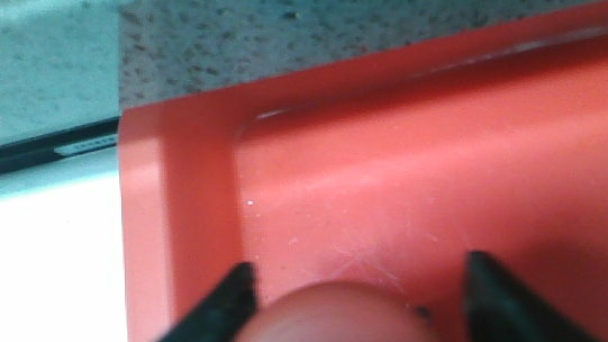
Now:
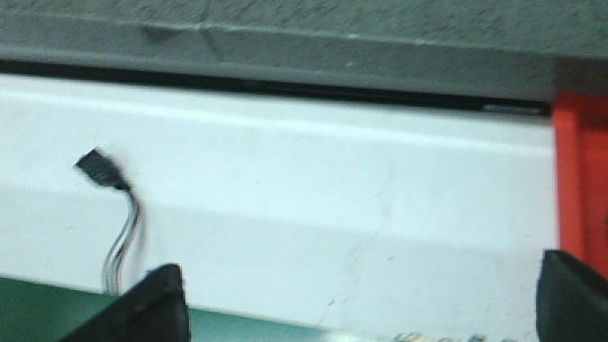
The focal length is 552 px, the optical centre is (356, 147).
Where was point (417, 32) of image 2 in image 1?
out of view
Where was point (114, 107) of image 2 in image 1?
out of view
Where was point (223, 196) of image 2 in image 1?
out of view
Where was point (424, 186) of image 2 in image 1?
out of view
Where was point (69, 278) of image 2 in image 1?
out of view
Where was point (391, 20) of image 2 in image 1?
out of view
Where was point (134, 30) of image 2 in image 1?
out of view
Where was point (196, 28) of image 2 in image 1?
out of view
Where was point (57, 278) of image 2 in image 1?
out of view
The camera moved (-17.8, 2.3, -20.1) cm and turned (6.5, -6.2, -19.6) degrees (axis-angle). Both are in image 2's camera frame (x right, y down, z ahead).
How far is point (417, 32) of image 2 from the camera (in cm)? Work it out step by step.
Same point in image 1: out of view, so can't triangulate
Depth by eye ≈ 32.5 cm
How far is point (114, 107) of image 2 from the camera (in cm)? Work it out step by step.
Same point in image 1: out of view, so can't triangulate
Depth by eye ≈ 43.7 cm
